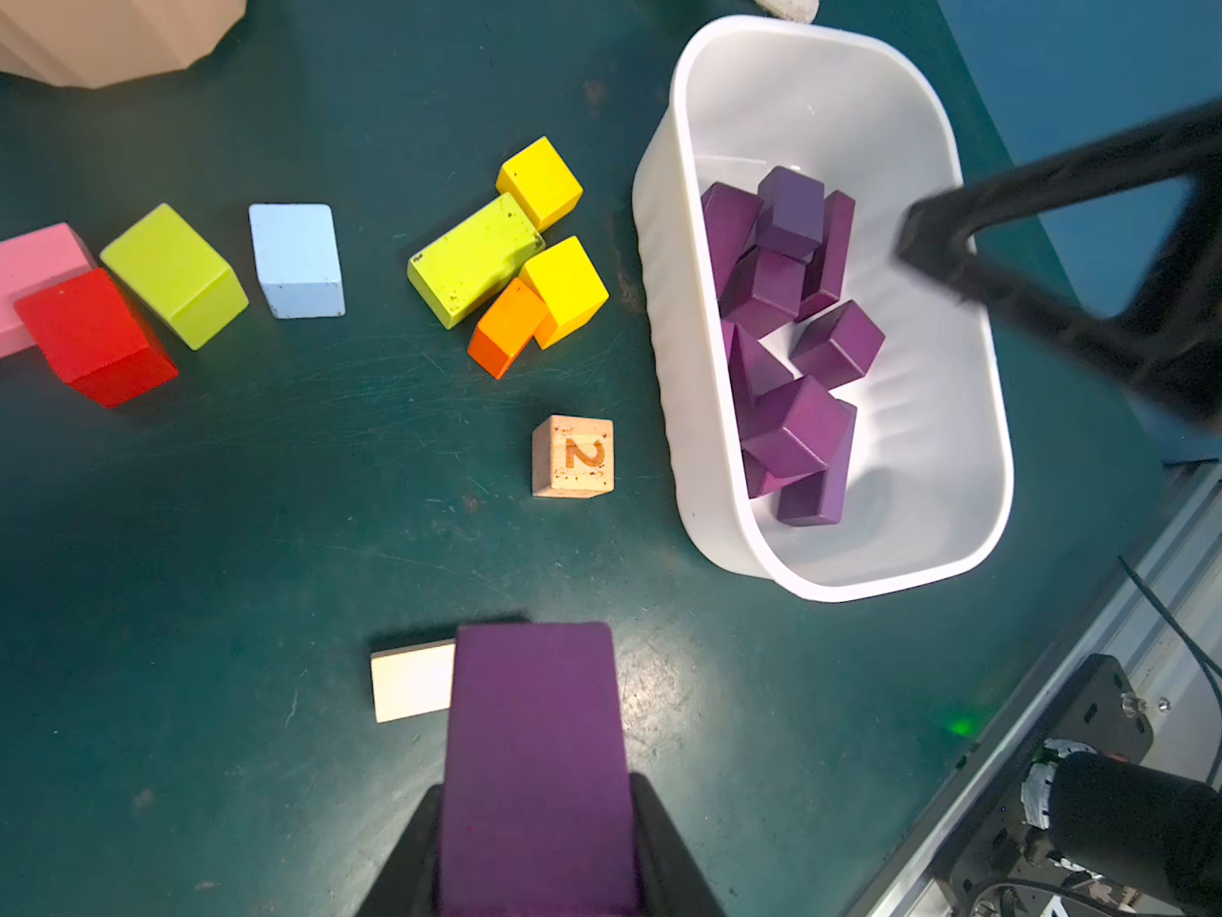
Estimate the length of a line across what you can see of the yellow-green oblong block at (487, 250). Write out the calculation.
Real size ≈ 6.2 cm
Edge pixels: (424, 298), (529, 219)
Size in pixels = √((529 - 424)² + (298 - 219)²) = 131 px
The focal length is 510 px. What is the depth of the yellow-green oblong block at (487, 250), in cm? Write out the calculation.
Depth = focal length · real size / size in pixels = 510 · 6.2 / 131 = 24.1 cm
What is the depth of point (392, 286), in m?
0.235
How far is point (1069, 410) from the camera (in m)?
0.367
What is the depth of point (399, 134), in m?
0.241
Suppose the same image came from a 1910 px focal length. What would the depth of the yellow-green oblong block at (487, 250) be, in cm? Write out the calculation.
Depth = focal length · real size / size in pixels = 1910 · 6.2 / 131 = 90.4 cm
